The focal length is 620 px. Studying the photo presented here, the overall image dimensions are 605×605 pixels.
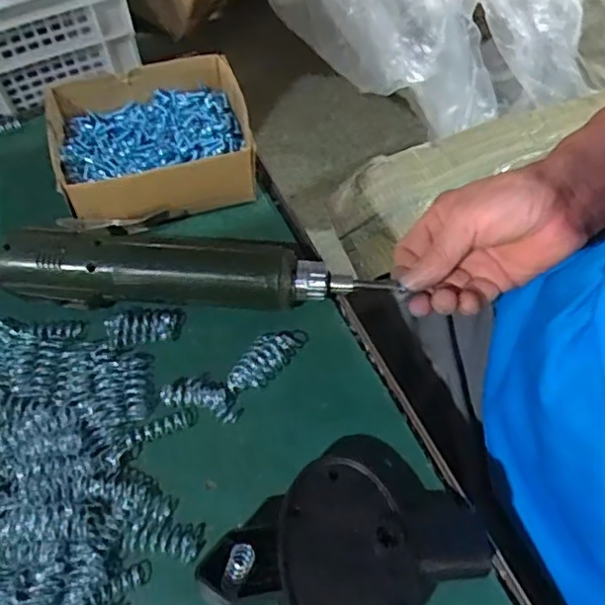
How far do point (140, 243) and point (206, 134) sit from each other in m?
0.097

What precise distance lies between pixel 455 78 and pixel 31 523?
35.92 inches

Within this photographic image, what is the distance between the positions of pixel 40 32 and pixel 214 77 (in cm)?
49.6

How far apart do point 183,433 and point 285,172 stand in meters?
0.986

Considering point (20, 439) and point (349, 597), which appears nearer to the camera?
point (349, 597)

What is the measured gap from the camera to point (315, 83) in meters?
1.351

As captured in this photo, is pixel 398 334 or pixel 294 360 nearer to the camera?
pixel 294 360

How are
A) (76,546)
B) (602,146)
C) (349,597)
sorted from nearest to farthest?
1. (349,597)
2. (76,546)
3. (602,146)

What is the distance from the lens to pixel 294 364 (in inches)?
15.31

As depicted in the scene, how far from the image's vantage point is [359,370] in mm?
391

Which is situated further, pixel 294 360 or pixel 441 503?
pixel 294 360

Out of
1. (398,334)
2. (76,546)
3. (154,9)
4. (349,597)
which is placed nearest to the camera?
(349,597)

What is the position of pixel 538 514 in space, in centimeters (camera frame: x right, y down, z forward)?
(13.6, 12.2, 35.9)

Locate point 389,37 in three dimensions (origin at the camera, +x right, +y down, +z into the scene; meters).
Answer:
(0.142, -0.431, 1.015)

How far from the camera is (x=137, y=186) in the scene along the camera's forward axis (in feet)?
1.295

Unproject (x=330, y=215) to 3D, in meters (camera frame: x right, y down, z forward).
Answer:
(0.029, -0.089, 0.636)

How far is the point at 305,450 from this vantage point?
0.363 m

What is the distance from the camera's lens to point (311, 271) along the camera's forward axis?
38.6cm

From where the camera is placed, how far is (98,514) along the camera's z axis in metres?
0.335

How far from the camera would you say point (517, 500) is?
382mm

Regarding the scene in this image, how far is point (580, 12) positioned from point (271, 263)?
0.872 m

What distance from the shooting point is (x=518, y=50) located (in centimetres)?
98.6

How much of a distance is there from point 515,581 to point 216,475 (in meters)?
0.170
